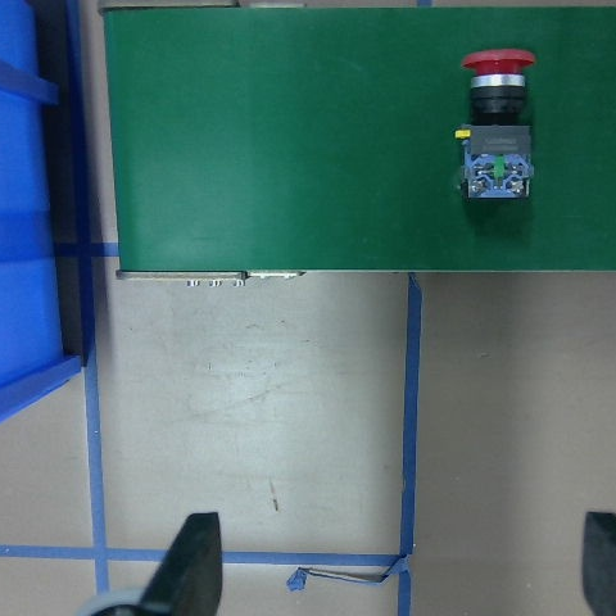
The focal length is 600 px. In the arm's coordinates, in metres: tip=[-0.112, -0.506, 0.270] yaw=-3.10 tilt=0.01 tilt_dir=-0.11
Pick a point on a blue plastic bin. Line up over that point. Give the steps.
Blue plastic bin: at (5, 356)
Spot straight below the gripper: (383, 345)
Error right in the image ≈ -0.234 m
Error up in the image ≈ 0.011 m
Image right, in the arm's axes = (cos(yaw), sin(yaw)) = (cos(-3.10), sin(-3.10)) = (-0.999, -0.042)
Image up, in the arm's axes = (-sin(yaw), cos(yaw)) = (0.042, -0.999)
Move = error right × image right + error up × image up = -0.234 × (-0.999, -0.042) + 0.011 × (0.042, -0.999) = (0.234, -0.001) m
Goal = tip + move = (-0.112, -0.506) + (0.234, -0.001) = (0.122, -0.507) m
Length of the move = √(0.234² + (-0.001)²) = 0.234 m
Lined up before moving (within 0.02 m)? 0.234 ≥ 0.02, so no
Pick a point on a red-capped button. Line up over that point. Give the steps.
Red-capped button: at (493, 60)
Spot straight below the gripper: (383, 345)
Error right in the image ≈ 0.061 m
Error up in the image ≈ 0.174 m
Image right, in the arm's axes = (cos(yaw), sin(yaw)) = (cos(-3.10), sin(-3.10)) = (-0.999, -0.042)
Image up, in the arm's axes = (-sin(yaw), cos(yaw)) = (0.042, -0.999)
Move = error right × image right + error up × image up = 0.061 × (-0.999, -0.042) + 0.174 × (0.042, -0.999) = (-0.054, -0.176) m
Goal = tip + move = (-0.112, -0.506) + (-0.054, -0.176) = (-0.166, -0.682) m
Length of the move = √((-0.054)² + (-0.176)²) = 0.184 m
Lined up before moving (within 0.02 m)? 0.184 ≥ 0.02, so no
